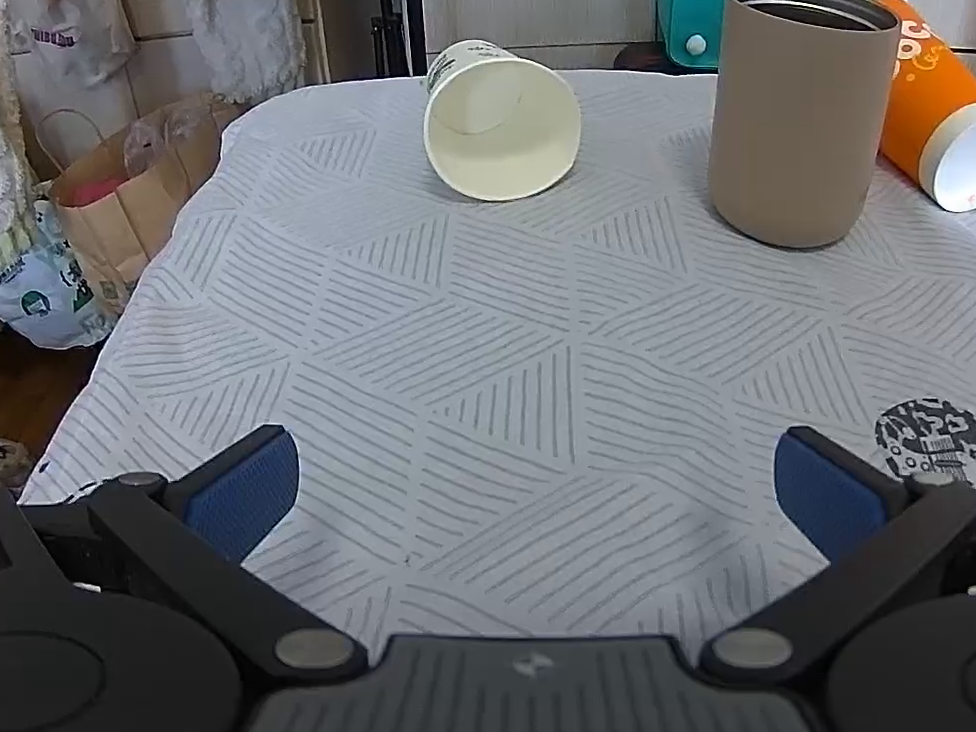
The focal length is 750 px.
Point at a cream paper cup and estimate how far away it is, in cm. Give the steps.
Pixel: (498, 118)
Edges: (423, 115), (581, 130)
Apparent span = √((581 - 423)² + (130 - 115)²) = 159 px
Physical span ≈ 7.5 cm
Distance from the camera = focal length × physical span / apparent span = 750 × 7.5 / 159 = 35.4 cm
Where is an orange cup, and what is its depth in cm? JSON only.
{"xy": [944, 121], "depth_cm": 32.2}
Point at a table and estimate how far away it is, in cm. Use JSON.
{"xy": [568, 362], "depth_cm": 26.1}
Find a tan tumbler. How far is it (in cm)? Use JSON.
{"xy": [801, 126], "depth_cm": 27.9}
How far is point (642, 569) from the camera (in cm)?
19.1
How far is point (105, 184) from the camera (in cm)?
96.1
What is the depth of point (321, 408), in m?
0.244
